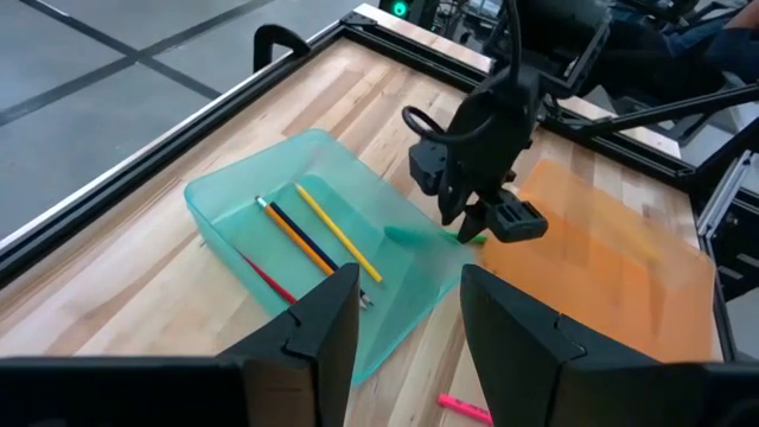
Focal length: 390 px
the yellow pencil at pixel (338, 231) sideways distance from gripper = left 6.4 cm
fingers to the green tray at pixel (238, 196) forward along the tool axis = 33.0 cm
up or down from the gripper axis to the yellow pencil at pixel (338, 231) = down
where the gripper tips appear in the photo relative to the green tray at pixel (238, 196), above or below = below
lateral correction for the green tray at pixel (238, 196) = left
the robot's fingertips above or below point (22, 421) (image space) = above
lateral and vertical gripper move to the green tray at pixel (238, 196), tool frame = left 17.8 cm; down 7.5 cm
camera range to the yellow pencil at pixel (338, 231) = 46.4 cm
